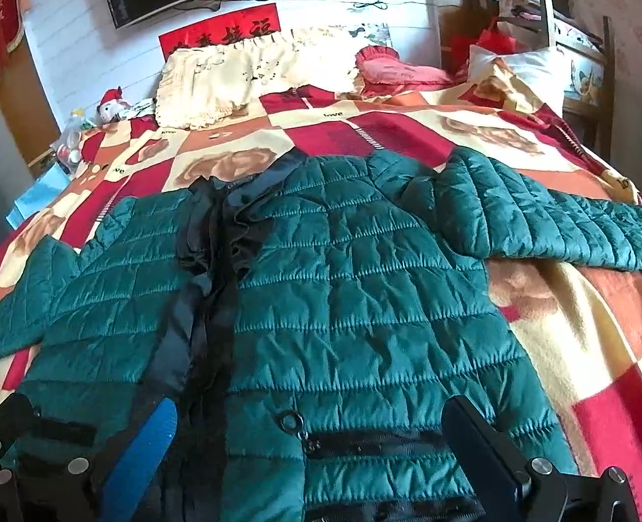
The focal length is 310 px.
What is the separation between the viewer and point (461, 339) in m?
0.184

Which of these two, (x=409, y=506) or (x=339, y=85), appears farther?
(x=339, y=85)

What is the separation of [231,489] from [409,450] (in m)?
0.097

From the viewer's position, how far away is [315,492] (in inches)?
4.99

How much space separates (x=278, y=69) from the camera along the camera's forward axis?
976 millimetres

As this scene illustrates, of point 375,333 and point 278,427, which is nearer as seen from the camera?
point 278,427

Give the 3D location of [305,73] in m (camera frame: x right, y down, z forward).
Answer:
(-0.046, -0.676, 0.982)

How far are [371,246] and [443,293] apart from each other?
0.076 metres

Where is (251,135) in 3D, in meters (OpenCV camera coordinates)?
(-0.147, -0.281, 0.645)

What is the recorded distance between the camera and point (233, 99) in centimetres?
97.2

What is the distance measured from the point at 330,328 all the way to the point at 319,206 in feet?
0.531

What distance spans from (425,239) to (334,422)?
17.1 centimetres

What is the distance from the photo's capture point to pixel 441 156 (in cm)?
43.2

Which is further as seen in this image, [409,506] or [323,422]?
[323,422]

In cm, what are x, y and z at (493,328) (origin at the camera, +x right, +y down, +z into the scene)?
(11.8, 4.2, 18.7)

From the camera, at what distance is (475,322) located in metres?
0.193

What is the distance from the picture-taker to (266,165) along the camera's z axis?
502 millimetres

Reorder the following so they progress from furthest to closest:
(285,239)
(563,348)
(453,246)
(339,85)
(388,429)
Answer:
(339,85) > (285,239) > (453,246) > (563,348) > (388,429)

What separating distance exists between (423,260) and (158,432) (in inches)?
8.66

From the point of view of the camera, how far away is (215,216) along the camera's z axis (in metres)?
0.331

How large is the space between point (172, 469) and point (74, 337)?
0.183 metres

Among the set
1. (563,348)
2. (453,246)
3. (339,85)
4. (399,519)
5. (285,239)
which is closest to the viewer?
(399,519)

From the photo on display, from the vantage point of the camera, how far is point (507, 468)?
2.28 inches
